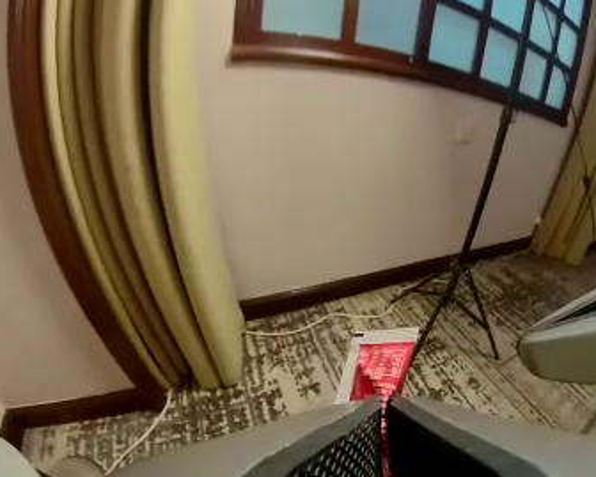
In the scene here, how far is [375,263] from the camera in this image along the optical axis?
3.746 feet

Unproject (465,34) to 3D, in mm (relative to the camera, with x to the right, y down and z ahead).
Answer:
(555, -787, 742)

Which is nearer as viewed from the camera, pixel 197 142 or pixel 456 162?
pixel 197 142

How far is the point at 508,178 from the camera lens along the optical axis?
111.4 centimetres

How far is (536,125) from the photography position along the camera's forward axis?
3.250 ft

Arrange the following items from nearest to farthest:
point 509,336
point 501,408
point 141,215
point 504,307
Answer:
point 141,215, point 501,408, point 509,336, point 504,307

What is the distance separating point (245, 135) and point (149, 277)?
0.446 metres

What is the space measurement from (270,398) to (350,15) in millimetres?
1183

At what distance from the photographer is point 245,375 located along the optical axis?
86.4 cm

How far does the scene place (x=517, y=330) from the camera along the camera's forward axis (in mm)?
876

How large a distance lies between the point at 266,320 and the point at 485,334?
0.921m

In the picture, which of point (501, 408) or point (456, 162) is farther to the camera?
point (456, 162)

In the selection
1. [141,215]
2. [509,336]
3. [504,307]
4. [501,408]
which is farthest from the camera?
[504,307]

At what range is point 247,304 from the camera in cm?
104.1

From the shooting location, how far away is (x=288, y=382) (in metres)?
0.828

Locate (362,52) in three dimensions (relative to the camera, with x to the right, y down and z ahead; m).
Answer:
(0.164, -0.575, 0.729)

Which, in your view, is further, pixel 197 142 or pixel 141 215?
pixel 197 142

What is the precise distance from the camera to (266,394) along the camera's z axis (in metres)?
0.795

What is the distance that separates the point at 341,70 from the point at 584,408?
1465mm

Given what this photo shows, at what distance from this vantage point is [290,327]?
1.038 m

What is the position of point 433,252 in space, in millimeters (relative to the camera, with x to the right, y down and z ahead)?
(665, 64, 1211)

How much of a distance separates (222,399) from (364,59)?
1129 mm

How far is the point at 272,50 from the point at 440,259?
1165 mm
